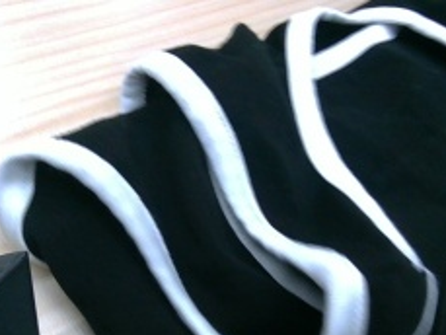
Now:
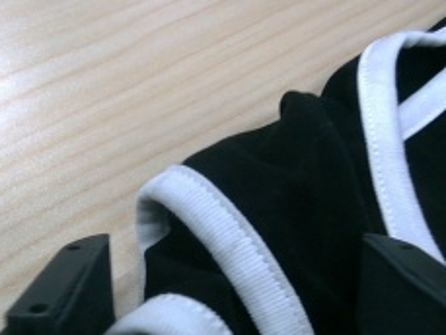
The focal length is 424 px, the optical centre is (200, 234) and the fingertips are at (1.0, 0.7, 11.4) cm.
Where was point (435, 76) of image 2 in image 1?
[339, 41]
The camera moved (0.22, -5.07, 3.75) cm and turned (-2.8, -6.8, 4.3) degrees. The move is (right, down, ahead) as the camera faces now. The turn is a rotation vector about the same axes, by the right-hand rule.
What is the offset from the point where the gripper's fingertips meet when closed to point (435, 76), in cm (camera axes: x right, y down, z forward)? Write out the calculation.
In image 1: (339, 41)
Lens distortion: small
Corrected for the turn = (339, 41) rotated by (2.8, 6.8, -4.3) degrees = (384, -7)
Parallax in y = -7 − 76 = -83 px
Pixels from centre = -7 − 234 = -241 px
Depth = (focal length × move down − pixels from centre × move ahead) / parallax = (424 × (-5.07) − (-241) × 3.75) / (-83) = (-2149.68 − (-903.75)) / (-83) = -1245.93 / (-83) = 15.0 cm
Right of the camera = (x − centre x) × depth / focal length = (435 − 200) × 15.0 / 424 = 8.3 cm
Down from the camera = (y − centre y) × depth / focal length = (76 − 234) × 15.0 / 424 = -5.6 cm
From the fingertips = (right, down, depth) − fingertips = (8.3, -5.6, 15.0) − (1.0, 0.7, 11.4) = (7.3, -6.3, 3.6) cm
If I closed now, would that point be between the fingertips? no
